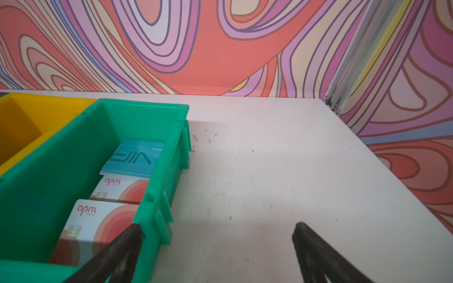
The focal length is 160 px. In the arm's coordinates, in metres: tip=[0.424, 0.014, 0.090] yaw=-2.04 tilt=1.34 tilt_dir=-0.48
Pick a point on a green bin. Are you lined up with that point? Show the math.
Green bin: pixel (137, 105)
Where the gripper would land if it went straight down: (214, 271)
Error right in the picture ≈ -0.094 m
Error up in the picture ≈ 0.133 m
Picture right, in the arm's axes = (cos(yaw), sin(yaw)) = (cos(-2.04), sin(-2.04)) = (-0.452, -0.892)
Picture up, in the arm's axes = (-sin(yaw), cos(yaw)) = (0.892, -0.452)
Move = error right × picture right + error up × picture up = -0.094 × (-0.452, -0.892) + 0.133 × (0.892, -0.452) = (0.161, 0.024) m
Goal = tip + move = (0.424, 0.014) + (0.161, 0.024) = (0.585, 0.038) m
Distance to move = √(0.161² + 0.024²) = 0.163 m
Lined up (within 0.02 m)? 0.163 ≥ 0.02, so no
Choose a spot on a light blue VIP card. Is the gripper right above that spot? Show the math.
Light blue VIP card: pixel (133, 158)
Where the gripper would land if it went straight down: (214, 271)
Error right in the picture ≈ -0.105 m
Error up in the picture ≈ 0.105 m
Picture right, in the arm's axes = (cos(yaw), sin(yaw)) = (cos(-2.04), sin(-2.04)) = (-0.452, -0.892)
Picture up, in the arm's axes = (-sin(yaw), cos(yaw)) = (0.892, -0.452)
Move = error right × picture right + error up × picture up = -0.105 × (-0.452, -0.892) + 0.105 × (0.892, -0.452) = (0.141, 0.046) m
Goal = tip + move = (0.424, 0.014) + (0.141, 0.046) = (0.565, 0.060) m
Distance to move = √(0.141² + 0.046²) = 0.148 m
Lined up (within 0.02 m)? 0.148 ≥ 0.02, so no
